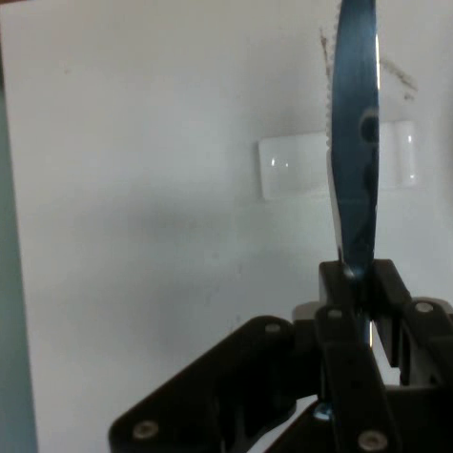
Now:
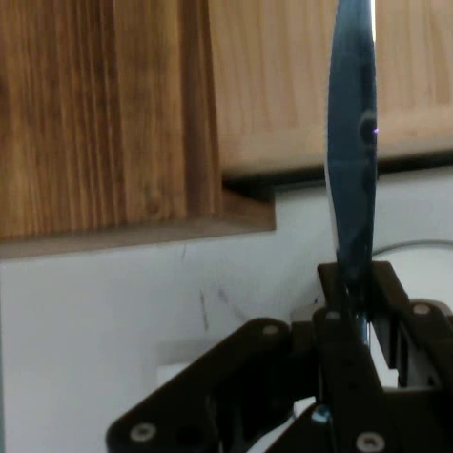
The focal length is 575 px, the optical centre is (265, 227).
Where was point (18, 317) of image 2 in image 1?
[36, 93]
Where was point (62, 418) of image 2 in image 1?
[110, 237]
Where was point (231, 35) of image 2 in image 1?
out of view
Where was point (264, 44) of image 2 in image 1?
out of view
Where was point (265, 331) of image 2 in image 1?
on the gripper
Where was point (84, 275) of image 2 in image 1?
[135, 25]
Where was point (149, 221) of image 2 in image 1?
out of view
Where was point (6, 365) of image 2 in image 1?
[21, 166]
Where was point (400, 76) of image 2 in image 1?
out of view
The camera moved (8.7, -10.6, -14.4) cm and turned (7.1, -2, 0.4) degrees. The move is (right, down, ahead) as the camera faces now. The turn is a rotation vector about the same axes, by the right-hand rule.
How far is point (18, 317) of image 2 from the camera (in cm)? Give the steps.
Match in image 1: (36, 93)
Lens distortion: small
With the camera's turn undone = (36, 93) rotated by (-7.1, 2, -0.4) degrees = (63, 169)
Disparity in y = 169 - 317 = -148 px
Pixels from centre = 169 - 227 = -58 px
Depth = (focal length * move down - pixels from centre * move ahead) / disparity = (575 * (-10.6) - (-58) * (-14.4)) / (-148) = (-6095 - 835.2) / (-148) = -6930.2 / (-148) = 46.8 cm
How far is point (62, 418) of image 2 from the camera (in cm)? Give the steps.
Match in image 1: (110, 237)
Lens distortion: small
With the camera's turn undone = (110, 237) rotated by (-7.1, 2, -0.4) degrees = (130, 309)
Disparity in y = 309 - 418 = -109 px
Pixels from centre = 309 - 227 = 82 px
Depth = (focal length * move down - pixels from centre * move ahead) / disparity = (575 * (-10.6) - 82 * (-14.4)) / (-109) = (-6095 - (-1180.8)) / (-109) = -4914.2 / (-109) = 45.1 cm
